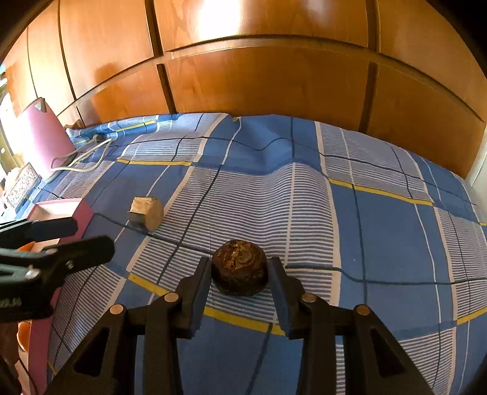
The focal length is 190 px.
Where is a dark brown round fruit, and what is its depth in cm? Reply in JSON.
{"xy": [239, 266], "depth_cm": 11.8}
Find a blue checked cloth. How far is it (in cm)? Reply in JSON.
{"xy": [380, 231], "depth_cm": 14.3}
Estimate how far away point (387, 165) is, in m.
0.193
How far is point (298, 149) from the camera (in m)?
0.200
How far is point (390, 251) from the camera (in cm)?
12.8
